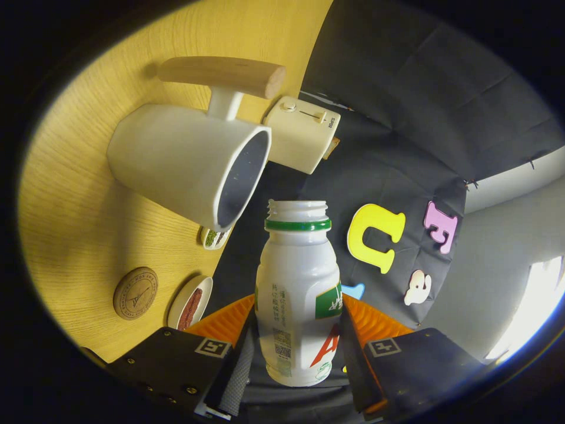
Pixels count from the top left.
1. Please tell me the depth of the cream toaster at (303, 133) as seen from the camera.
A) 36.1 cm B) 59.9 cm
A
2. Say the depth of the white plastic bottle at (298, 294).
A) 2.8 cm B) 9.0 cm C) 5.0 cm D) 1.6 cm
B
3. Give me the depth of the spot at (328, 164).
A) 36.2 cm B) 74.8 cm C) 154.3 cm
B
4. How far is the spot at (161, 231) from me, looking through this camera?
A) 3.3 cm B) 10.9 cm C) 6.0 cm D) 19.8 cm
D
5. How much distance separates the camera from the white cup at (184, 162)?
A) 3.1 cm B) 7.5 cm C) 11.7 cm D) 4.8 cm
B
6. Which is nearer to us in this shot, the spot at (346, 255) or the spot at (279, 208)?
A) the spot at (279, 208) B) the spot at (346, 255)
A
7. Say how far the white cup at (184, 162) is from the cream toaster at (303, 133).
A) 33.7 cm B) 22.6 cm
A
8. Distance, the white plastic bottle at (298, 294) to the spot at (161, 231)?
A) 11.7 cm B) 18.9 cm
B
